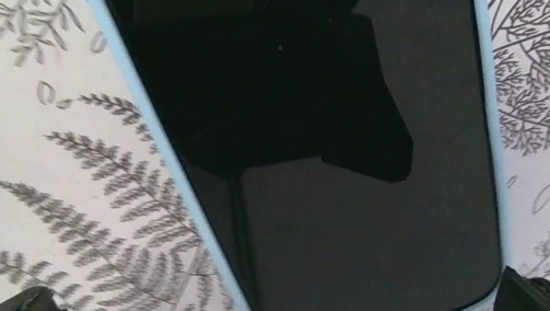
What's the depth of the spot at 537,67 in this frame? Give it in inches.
4.7
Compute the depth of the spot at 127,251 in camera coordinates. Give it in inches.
4.9
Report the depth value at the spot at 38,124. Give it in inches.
4.2
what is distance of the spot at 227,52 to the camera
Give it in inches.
3.9
